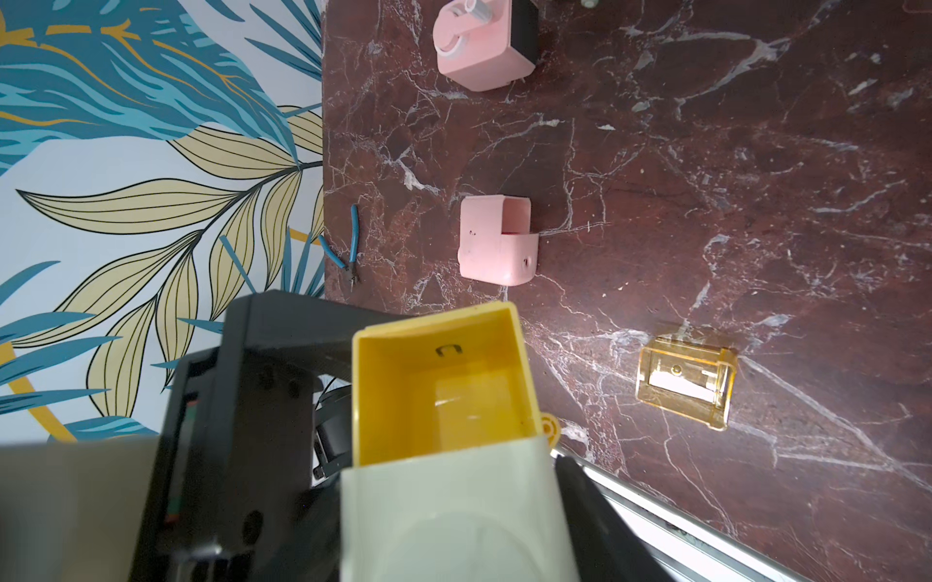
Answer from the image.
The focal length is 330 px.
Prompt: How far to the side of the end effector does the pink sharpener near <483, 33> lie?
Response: Right by 1.9 cm.

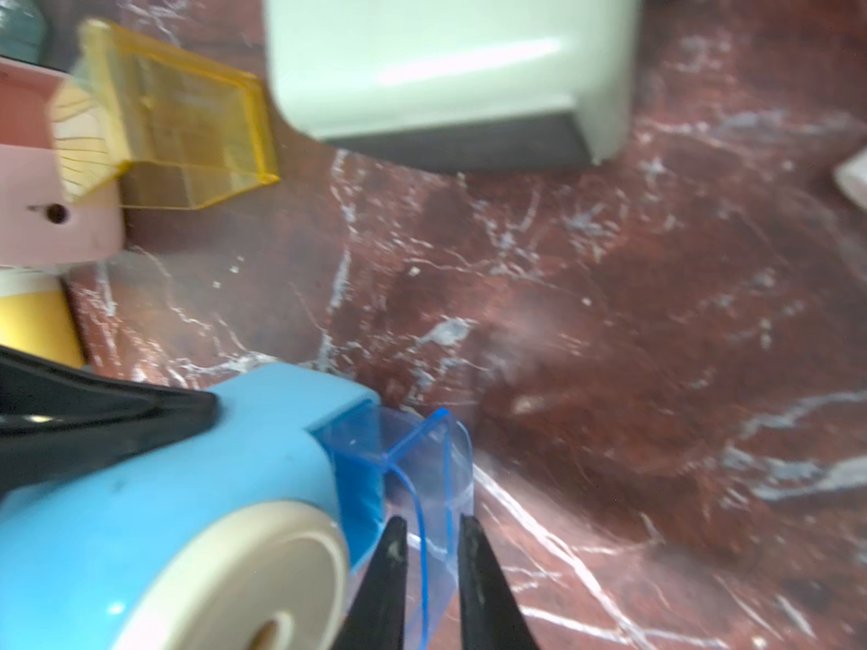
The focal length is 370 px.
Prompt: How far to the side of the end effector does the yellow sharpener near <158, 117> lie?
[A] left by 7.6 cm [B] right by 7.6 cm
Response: [A] left by 7.6 cm

